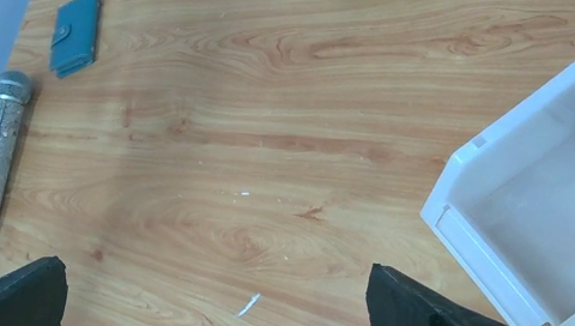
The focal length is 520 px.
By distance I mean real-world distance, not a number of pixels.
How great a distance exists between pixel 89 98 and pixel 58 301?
0.568m

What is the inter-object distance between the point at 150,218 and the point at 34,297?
1.402 ft

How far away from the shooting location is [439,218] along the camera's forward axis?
0.358 metres

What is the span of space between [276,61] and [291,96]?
0.046m

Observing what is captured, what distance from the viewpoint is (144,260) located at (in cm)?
52.0

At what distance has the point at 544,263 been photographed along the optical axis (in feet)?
1.161

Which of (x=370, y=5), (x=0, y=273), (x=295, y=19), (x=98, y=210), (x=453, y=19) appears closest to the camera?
(x=453, y=19)

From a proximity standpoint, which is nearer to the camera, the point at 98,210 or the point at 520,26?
the point at 520,26

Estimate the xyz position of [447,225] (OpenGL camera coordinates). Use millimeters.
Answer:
(106, -43, -353)

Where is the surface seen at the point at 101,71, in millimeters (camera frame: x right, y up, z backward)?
(-244, 119, -662)

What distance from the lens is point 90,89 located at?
0.662 m

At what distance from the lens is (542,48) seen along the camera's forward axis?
1.339 ft

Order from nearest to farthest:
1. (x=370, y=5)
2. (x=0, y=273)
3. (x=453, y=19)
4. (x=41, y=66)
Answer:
1. (x=453, y=19)
2. (x=370, y=5)
3. (x=0, y=273)
4. (x=41, y=66)

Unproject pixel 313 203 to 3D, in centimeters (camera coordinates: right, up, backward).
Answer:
(2.1, -3.6, -45.2)

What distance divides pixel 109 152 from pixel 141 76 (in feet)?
0.332

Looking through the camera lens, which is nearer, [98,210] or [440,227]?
[440,227]

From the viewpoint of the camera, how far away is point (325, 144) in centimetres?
46.7

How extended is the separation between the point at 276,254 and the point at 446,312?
35.6 cm

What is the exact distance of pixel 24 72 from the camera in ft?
2.479

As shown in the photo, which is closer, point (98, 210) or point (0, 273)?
point (98, 210)

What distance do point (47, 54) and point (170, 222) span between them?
388 millimetres

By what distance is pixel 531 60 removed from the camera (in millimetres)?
409

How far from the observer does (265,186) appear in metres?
0.481
